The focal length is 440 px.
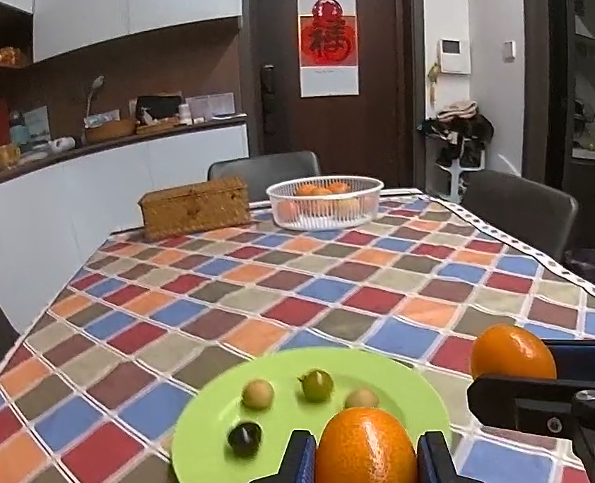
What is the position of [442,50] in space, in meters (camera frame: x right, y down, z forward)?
(0.757, -1.123, 2.216)

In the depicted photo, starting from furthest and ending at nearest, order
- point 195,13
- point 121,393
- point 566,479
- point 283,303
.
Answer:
point 195,13
point 283,303
point 121,393
point 566,479

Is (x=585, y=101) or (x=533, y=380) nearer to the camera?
(x=533, y=380)

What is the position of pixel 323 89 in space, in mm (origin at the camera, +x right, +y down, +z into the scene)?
(121, -883, 2405)

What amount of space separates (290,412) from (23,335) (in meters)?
0.491

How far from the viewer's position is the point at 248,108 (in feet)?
7.168

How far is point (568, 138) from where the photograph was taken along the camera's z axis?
5.720ft

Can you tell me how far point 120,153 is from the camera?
190.0cm

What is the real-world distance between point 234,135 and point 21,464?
71.00 inches

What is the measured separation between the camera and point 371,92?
8.013 ft

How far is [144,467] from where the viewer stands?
30.8 cm

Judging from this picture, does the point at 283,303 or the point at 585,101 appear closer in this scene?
the point at 283,303

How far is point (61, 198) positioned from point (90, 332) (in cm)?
152.3

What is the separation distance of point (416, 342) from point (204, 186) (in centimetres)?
72.9

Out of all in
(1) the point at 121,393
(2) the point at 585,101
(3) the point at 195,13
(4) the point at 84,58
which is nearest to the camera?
(1) the point at 121,393

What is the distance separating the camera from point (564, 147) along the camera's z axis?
174.7 cm

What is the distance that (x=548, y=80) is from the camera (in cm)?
167.8

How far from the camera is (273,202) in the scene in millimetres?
942

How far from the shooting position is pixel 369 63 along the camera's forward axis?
94.10 inches

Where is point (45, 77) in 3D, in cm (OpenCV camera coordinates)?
(-136.8, -94.7, 195.2)

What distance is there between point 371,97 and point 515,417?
8.305ft

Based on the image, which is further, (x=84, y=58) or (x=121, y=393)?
(x=84, y=58)

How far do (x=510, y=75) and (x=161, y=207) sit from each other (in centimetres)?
176.8
